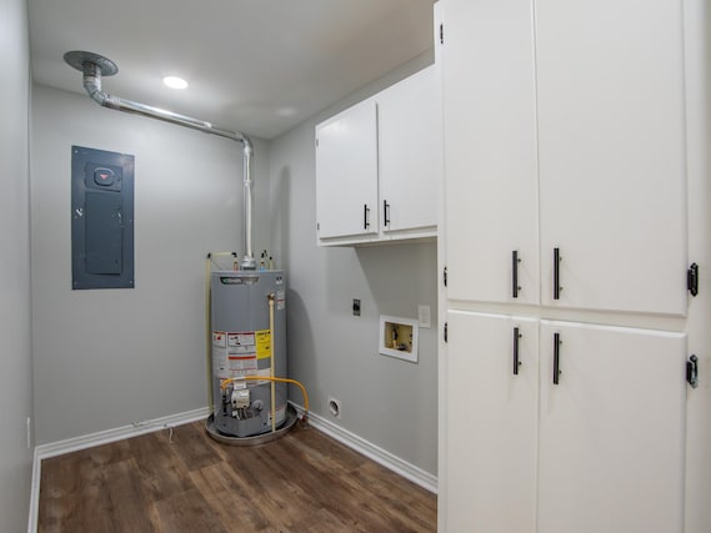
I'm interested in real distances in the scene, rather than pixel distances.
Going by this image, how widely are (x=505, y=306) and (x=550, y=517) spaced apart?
2.19 ft

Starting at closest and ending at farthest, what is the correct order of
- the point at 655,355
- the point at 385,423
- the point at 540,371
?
1. the point at 655,355
2. the point at 540,371
3. the point at 385,423

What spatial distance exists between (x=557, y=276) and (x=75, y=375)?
3123 mm

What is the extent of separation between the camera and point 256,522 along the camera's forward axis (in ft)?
6.29

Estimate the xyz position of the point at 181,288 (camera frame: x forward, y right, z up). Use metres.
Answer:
(3.11, -1.49, -0.19)

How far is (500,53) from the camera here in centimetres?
129

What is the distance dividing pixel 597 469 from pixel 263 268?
2.72 m

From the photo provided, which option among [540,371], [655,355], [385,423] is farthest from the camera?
[385,423]

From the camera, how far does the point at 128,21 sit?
1.91 metres

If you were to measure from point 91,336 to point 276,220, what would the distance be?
70.5 inches

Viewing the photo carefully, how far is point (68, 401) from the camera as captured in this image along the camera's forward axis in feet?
8.47

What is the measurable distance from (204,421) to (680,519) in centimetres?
309

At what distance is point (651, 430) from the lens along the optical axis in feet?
3.33

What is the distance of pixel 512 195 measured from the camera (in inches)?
49.7

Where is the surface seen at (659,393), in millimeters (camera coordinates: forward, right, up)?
(1009, 795, -334)

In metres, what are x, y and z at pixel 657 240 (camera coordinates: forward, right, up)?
(1.00, 0.78, 0.07)

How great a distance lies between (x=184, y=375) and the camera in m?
3.11

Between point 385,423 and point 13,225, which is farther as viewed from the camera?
point 385,423

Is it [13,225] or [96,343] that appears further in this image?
[96,343]

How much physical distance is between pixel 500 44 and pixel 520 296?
2.82 feet

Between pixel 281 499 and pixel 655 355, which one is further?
pixel 281 499

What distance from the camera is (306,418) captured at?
3.15m

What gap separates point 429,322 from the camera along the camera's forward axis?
2.27 metres
